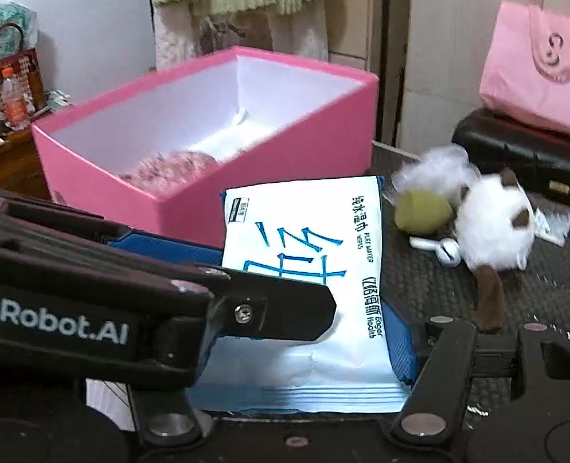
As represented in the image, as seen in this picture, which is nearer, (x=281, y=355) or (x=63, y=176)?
(x=281, y=355)

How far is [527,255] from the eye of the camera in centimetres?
35.1

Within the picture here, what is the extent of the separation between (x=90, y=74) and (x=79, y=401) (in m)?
1.61

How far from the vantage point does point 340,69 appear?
1.435 feet

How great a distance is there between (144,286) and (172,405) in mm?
21

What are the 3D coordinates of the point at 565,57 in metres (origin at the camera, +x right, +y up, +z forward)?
(0.620, 0.377, 0.743)

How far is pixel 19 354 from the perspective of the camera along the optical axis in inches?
2.31

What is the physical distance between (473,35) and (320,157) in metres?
0.83

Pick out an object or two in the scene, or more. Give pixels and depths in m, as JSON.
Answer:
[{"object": "white plush cat", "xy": [495, 230], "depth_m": 0.314}]

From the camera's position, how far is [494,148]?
0.86 meters

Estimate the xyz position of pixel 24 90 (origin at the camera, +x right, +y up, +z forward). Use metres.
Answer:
(-0.749, 0.392, 1.018)

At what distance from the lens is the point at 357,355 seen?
0.13 m

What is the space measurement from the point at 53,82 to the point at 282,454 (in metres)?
1.59

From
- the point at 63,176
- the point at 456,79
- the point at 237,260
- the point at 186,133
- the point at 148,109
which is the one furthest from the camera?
the point at 456,79

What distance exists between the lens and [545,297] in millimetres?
308

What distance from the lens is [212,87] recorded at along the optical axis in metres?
0.51

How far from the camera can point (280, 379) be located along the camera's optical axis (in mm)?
132

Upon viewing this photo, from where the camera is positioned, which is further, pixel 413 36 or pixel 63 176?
pixel 413 36
